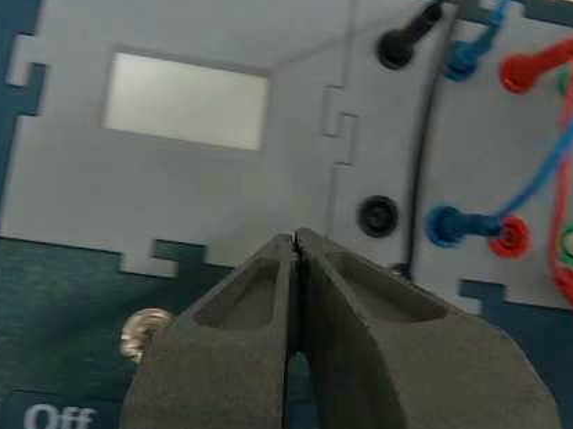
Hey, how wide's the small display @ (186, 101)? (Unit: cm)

About 2.4 cm

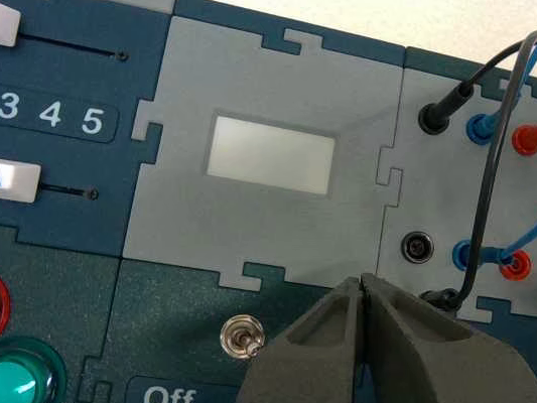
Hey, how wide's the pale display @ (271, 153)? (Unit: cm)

About 2.4 cm

